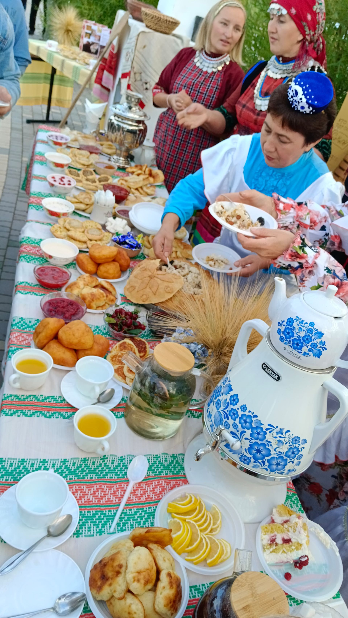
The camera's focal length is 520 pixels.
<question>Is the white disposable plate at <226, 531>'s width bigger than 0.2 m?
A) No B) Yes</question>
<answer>A)</answer>
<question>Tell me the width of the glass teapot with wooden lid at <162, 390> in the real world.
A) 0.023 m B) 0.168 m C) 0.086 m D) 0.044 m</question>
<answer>B)</answer>
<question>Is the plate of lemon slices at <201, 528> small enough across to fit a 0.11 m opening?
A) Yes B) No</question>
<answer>B)</answer>
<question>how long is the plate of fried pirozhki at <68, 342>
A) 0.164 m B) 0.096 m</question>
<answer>A)</answer>
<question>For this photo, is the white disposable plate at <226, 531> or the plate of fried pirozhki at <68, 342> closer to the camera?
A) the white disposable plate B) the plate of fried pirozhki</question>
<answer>A)</answer>
